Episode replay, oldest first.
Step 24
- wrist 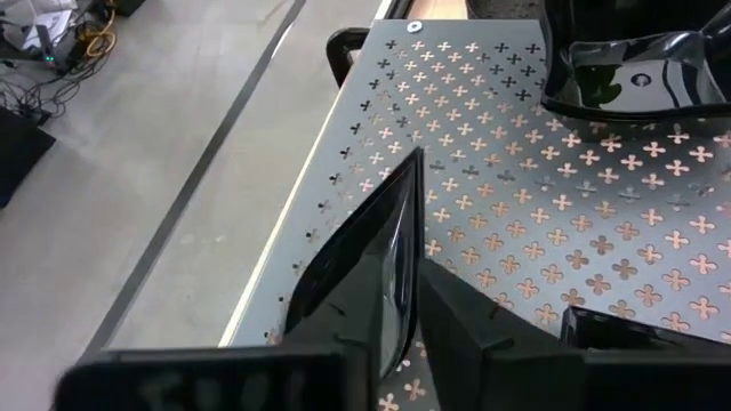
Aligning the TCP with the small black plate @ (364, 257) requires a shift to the left.
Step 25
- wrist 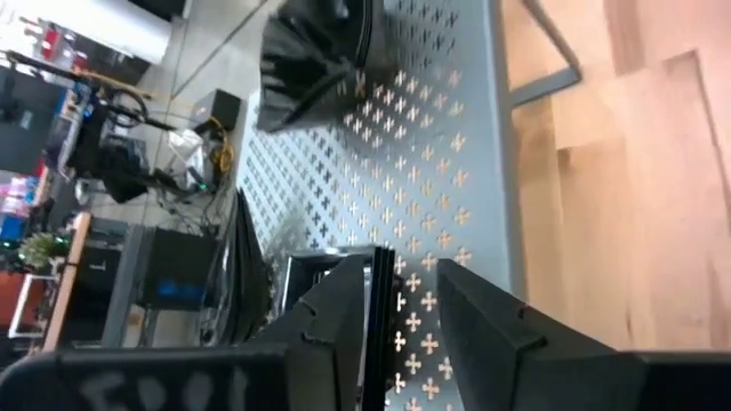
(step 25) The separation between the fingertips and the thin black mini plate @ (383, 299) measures 1.6 in.
